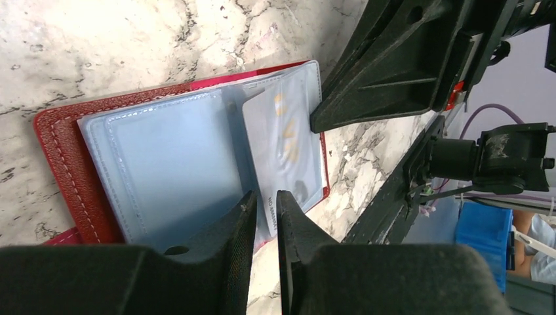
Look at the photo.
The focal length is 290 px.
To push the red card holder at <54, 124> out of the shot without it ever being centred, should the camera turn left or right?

right

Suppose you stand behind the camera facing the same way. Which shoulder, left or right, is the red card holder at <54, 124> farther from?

right

